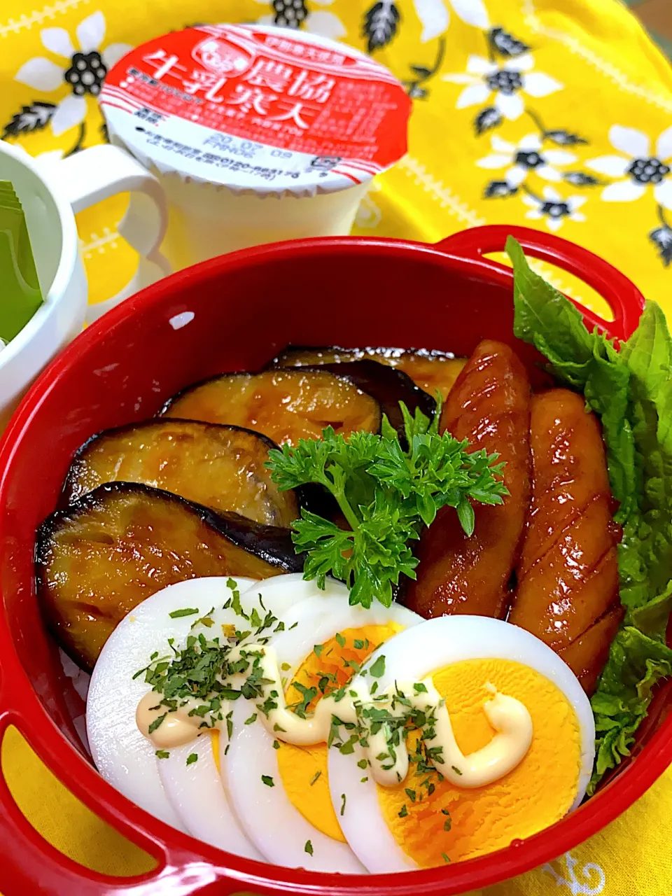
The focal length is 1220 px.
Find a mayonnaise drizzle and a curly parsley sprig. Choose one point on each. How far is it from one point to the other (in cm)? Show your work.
Mayonnaise drizzle: pixel (351, 714), depth ≈ 20.1 cm
Curly parsley sprig: pixel (383, 499), depth ≈ 22.6 cm
Offset across the image ≈ 3.5 cm
Depth offset = 22.6 − 20.1 = 2.5 cm
Straight-line distance = √(offset across the image² + depth offset²) = √(3.5² + 2.5²) = 4.3 cm
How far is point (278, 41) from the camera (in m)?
0.313
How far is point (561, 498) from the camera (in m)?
0.234
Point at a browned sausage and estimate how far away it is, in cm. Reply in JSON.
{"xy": [565, 526], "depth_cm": 23.1}
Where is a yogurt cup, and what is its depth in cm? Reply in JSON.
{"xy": [255, 133], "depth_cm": 28.8}
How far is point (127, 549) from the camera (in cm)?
23.0
